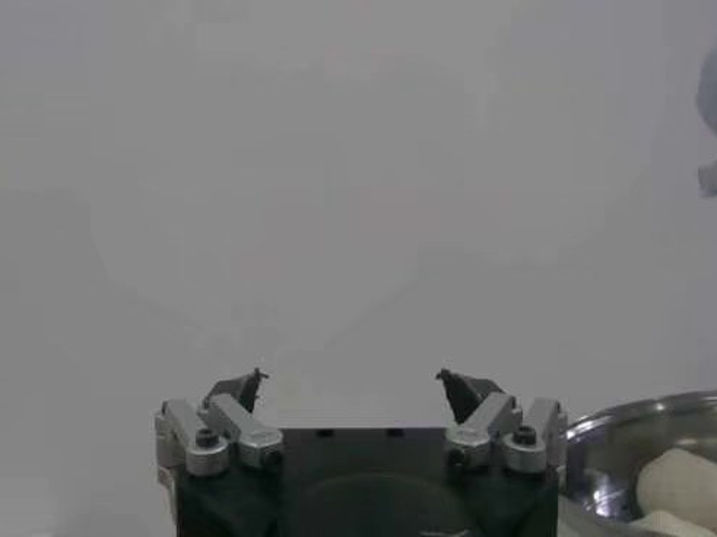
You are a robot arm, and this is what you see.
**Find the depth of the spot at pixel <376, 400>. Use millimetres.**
approx. 646 mm

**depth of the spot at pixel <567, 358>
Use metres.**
approx. 0.645 m

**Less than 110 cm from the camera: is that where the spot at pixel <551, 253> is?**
yep

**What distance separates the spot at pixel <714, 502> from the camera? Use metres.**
approx. 0.381 m

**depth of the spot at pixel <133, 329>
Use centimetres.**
approx. 64.6 cm

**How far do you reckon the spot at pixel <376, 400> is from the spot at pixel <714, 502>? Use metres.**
approx. 0.363 m

